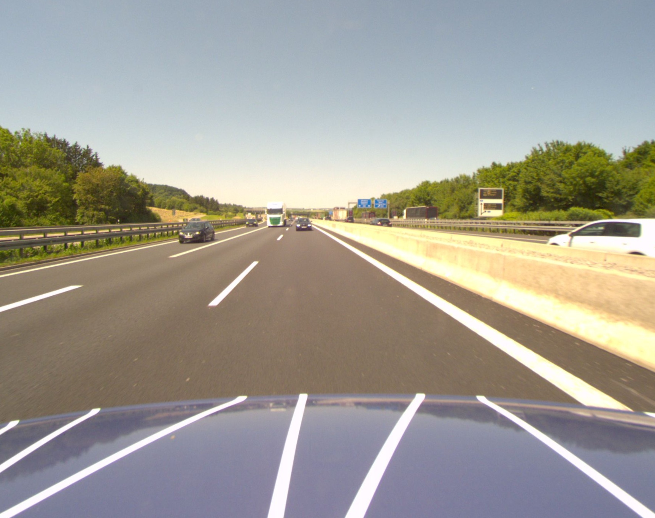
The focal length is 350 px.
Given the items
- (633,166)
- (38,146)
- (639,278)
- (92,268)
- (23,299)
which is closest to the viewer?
(639,278)

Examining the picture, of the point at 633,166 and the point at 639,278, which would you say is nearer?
the point at 639,278

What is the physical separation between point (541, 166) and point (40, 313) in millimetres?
69632

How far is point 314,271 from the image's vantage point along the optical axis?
10325 millimetres

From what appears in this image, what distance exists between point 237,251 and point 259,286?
9125mm

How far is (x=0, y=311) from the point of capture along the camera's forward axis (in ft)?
21.3

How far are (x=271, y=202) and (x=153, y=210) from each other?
26.2 meters

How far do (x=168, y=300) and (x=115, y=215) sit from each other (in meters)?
52.2

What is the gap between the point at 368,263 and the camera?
39.4 ft

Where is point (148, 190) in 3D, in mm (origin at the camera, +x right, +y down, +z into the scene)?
(-32971, -12644, 60376)

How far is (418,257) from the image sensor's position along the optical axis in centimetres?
1033

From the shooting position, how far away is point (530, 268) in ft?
23.0

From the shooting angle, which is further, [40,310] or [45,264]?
[45,264]

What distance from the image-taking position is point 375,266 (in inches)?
443

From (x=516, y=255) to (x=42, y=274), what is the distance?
14517 millimetres

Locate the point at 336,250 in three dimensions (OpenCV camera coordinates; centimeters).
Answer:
(36, -47, 1650)

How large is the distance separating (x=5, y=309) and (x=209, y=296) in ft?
13.1

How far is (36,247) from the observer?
13.6 m

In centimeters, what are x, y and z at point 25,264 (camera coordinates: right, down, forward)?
(-1162, 22, 1255)

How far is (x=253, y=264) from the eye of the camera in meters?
12.3

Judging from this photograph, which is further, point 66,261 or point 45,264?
point 66,261

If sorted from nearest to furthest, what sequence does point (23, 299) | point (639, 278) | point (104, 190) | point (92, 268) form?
point (639, 278) < point (23, 299) < point (92, 268) < point (104, 190)

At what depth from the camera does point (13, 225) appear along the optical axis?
3110 cm
